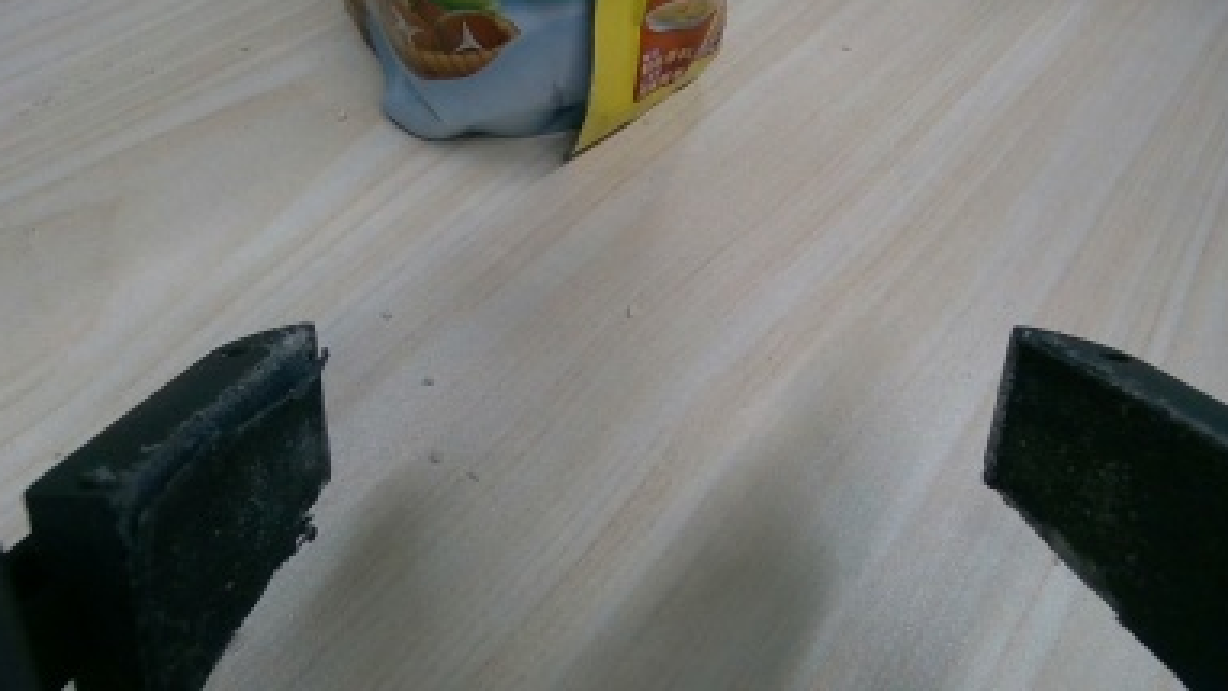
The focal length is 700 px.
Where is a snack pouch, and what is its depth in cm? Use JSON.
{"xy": [493, 8], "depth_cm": 11.2}
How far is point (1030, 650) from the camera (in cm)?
11.2
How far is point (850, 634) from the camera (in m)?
0.11
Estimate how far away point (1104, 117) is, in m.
0.18
